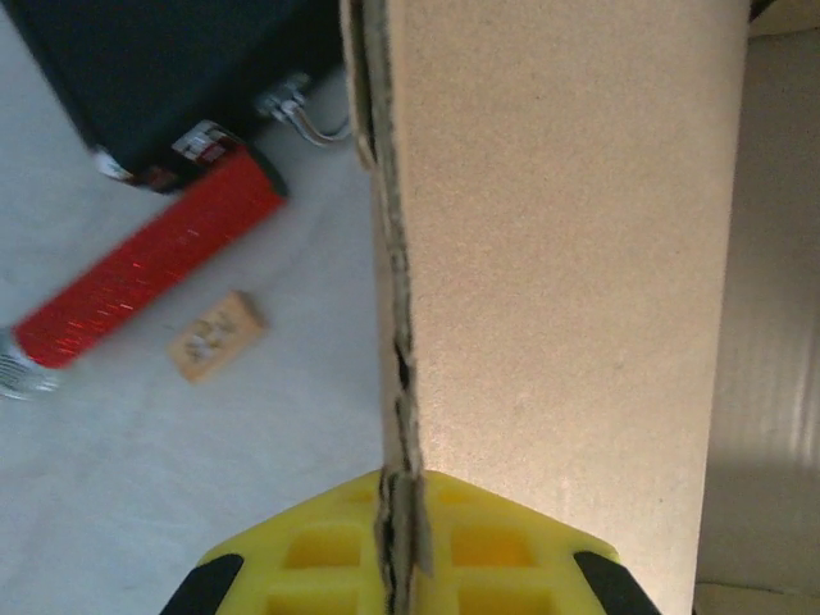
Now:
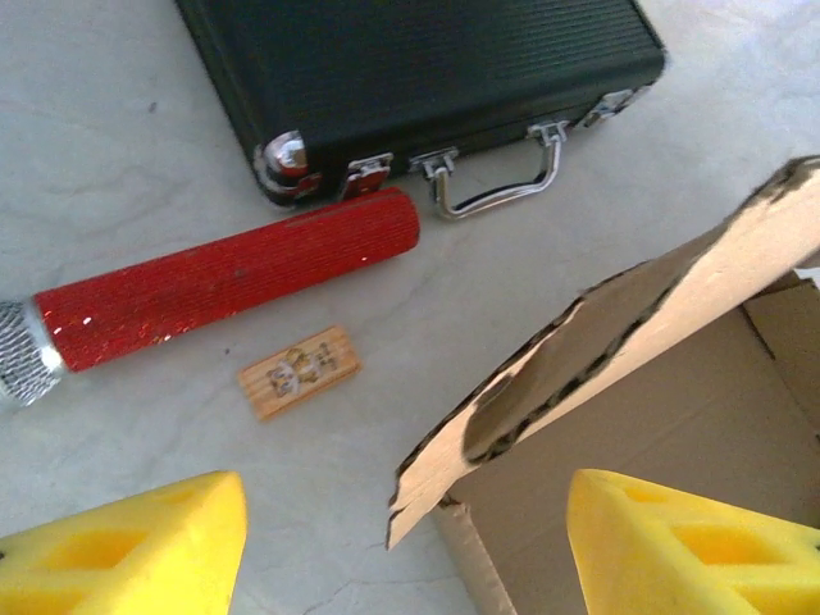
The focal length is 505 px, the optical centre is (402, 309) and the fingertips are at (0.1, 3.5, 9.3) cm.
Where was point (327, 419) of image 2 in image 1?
[249, 371]
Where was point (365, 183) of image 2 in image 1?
[210, 154]
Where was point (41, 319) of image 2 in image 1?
[14, 342]
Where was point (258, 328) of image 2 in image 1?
[183, 303]
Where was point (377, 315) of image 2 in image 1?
[279, 269]
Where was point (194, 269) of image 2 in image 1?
[90, 283]
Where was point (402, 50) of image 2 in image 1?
out of view
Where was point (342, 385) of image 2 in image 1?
[256, 341]
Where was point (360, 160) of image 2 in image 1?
[178, 141]
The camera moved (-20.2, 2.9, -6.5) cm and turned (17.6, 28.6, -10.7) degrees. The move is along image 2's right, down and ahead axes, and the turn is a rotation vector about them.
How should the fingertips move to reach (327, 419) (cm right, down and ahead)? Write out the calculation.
Match in image 1: (249, 371)
Lens distortion: small
Corrected for the turn = (249, 371) rotated by (-17.6, -28.6, 10.7) degrees = (-188, 525)
Disparity in x = -188 − 327 = -515 px
Pixels from centre = -188 − 402 = -590 px
Depth = (focal length × move right − pixels from centre × move ahead) ÷ disparity = (505 × (-20.2) − (-590) × (-6.5)) ÷ (-515) = (-10201 − 3835) ÷ (-515) = -14036 ÷ (-515) = 27.3 cm
Right of the camera = (x − centre x) × depth ÷ focal length = (327 − 402) × 27.3 ÷ 505 = -4.1 cm
Down from the camera = (y − centre y) × depth ÷ focal length = (419 − 309) × 27.3 ÷ 505 = 5.9 cm
Offset = (right, down, depth) − fingertips = (-4.1, 5.9, 27.3) − (0.1, 3.5, 9.3) = (-4.2, 2.4, 18.0) cm
Is that point where the fingertips would close? no
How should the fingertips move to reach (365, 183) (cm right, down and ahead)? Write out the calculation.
Match in image 1: (210, 154)
Lens distortion: small
Corrected for the turn = (210, 154) rotated by (-17.6, -28.6, 10.7) degrees = (-119, 217)
Disparity in x = -119 − 365 = -484 px
Pixels from centre = -119 − 402 = -521 px
Depth = (focal length × move right − pixels from centre × move ahead) ÷ disparity = (505 × (-20.2) − (-521) × (-6.5)) ÷ (-484) = (-10201 − 3386.5) ÷ (-484) = -13587.5 ÷ (-484) = 28.1 cm
Right of the camera = (x − centre x) × depth ÷ focal length = (365 − 402) × 28.1 ÷ 505 = -2.1 cm
Down from the camera = (y − centre y) × depth ÷ focal length = (183 − 309) × 28.1 ÷ 505 = -7.0 cm
Offset = (right, down, depth) − fingertips = (-2.1, -7.0, 28.1) − (0.1, 3.5, 9.3) = (-2.2, -10.5, 18.8) cm
Is that point where the fingertips would close? no
